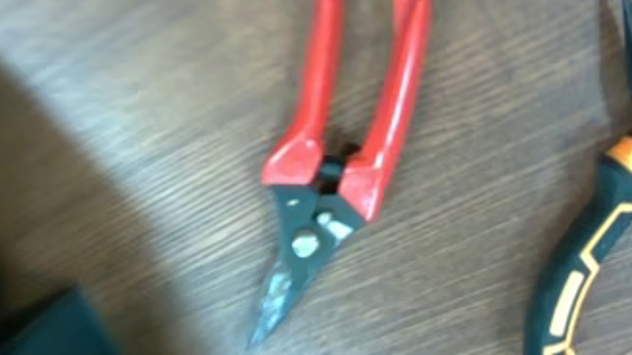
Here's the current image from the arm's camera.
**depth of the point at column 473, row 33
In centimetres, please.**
Around 25.3 centimetres.

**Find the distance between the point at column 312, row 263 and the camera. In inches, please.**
Its depth is about 10.6 inches.

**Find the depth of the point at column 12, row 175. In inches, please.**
11.0 inches or so.

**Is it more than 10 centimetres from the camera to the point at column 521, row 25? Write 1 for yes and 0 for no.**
1

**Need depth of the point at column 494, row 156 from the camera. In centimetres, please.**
About 26.4 centimetres.

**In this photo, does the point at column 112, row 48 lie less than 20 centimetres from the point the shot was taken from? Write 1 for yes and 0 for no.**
0

